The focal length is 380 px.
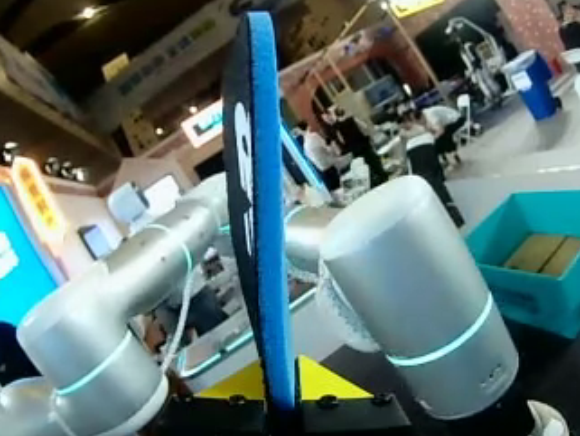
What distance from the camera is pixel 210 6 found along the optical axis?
236.80 inches

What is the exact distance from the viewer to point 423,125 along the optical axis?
4.750 meters

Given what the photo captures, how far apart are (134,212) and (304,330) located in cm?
122.7

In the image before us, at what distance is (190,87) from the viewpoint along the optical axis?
670.4 centimetres

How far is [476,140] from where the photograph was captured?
16.039 feet

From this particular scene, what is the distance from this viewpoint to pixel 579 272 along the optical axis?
20.21 inches

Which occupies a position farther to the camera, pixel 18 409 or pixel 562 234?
pixel 562 234

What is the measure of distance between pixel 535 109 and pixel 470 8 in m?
2.531

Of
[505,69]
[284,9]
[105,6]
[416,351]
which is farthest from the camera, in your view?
[284,9]

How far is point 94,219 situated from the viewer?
602.3cm

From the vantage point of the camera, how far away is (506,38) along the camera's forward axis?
5114 millimetres

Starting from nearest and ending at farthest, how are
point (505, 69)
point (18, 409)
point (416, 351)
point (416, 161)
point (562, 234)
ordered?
point (416, 351)
point (18, 409)
point (562, 234)
point (416, 161)
point (505, 69)

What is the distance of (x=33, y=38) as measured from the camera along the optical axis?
14.796 ft

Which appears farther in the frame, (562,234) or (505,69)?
(505,69)

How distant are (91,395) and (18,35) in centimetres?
625.7

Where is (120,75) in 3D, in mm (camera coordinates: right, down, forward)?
(-3142, -2654, 6212)

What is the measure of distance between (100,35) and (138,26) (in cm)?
78.5

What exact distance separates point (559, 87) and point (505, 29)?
1.473 m

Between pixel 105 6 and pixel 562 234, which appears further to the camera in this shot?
pixel 105 6

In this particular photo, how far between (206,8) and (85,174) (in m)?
3.882

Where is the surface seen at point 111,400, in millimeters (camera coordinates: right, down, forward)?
(-194, 199, 348)

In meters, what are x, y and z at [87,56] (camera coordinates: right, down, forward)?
(-3.704, -2.961, 5.830)

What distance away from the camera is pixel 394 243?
234 millimetres
